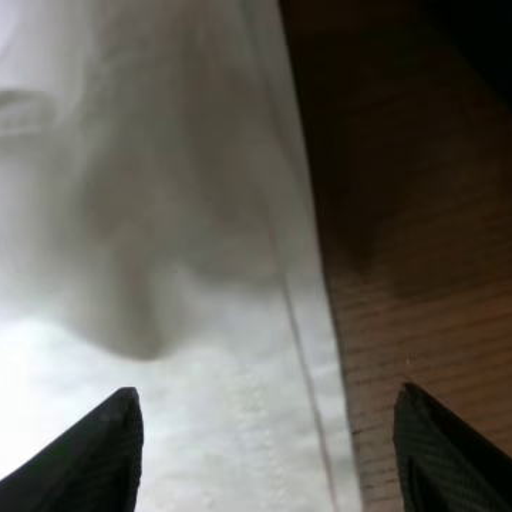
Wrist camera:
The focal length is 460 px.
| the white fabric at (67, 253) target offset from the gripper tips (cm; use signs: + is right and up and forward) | [-4.8, +2.5, +2.9] |
